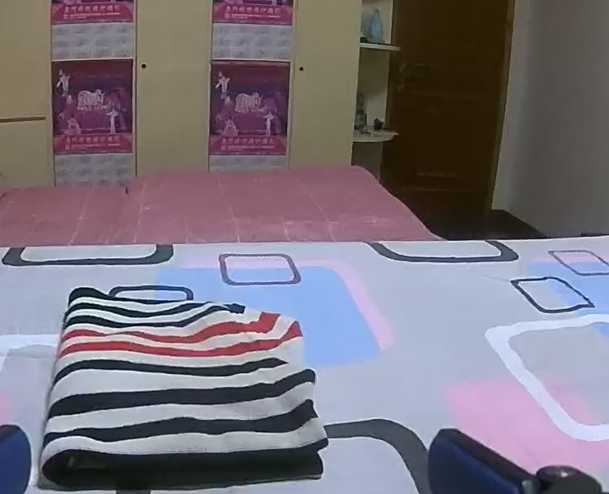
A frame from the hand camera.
Depth comparison between the spot at pixel 217,131 and the patterned bedspread at 493,305: which is farther? If it isn't there, say not visible.
Farther: the spot at pixel 217,131
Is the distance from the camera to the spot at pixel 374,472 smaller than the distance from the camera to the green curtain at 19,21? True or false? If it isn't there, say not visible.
not visible
How far back is the spot at pixel 441,223 relative to the spot at pixel 211,31, as seen by the camera (metres)?
It's 0.81 m farther away.
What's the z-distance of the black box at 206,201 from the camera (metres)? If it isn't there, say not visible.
not visible
depth check: the spot at pixel 186,117 vs the spot at pixel 454,62, which is farther
The spot at pixel 454,62, by depth.
